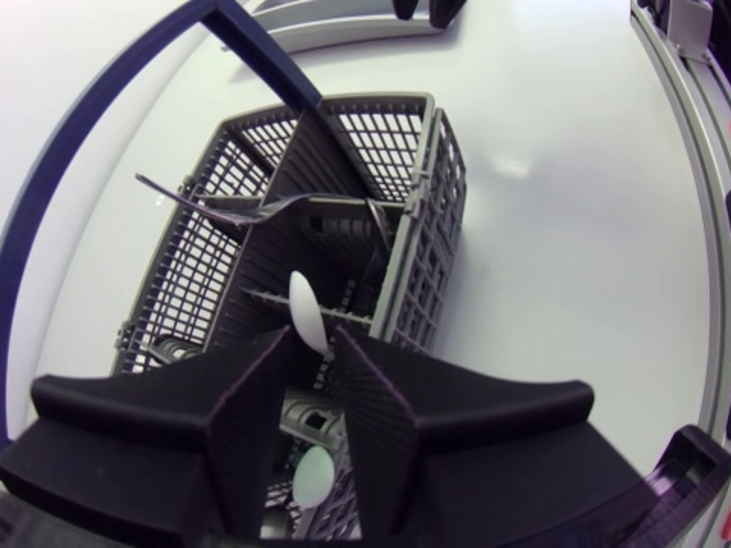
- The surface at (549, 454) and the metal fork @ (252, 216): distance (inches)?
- About 6.2 inches.
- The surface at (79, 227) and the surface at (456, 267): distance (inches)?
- About 26.9 inches.
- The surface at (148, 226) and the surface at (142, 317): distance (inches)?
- About 11.2 inches.
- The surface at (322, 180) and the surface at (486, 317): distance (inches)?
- About 5.4 inches.
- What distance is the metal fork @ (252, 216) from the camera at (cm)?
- About 16.2 centimeters.
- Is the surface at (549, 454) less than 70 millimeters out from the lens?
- Yes.
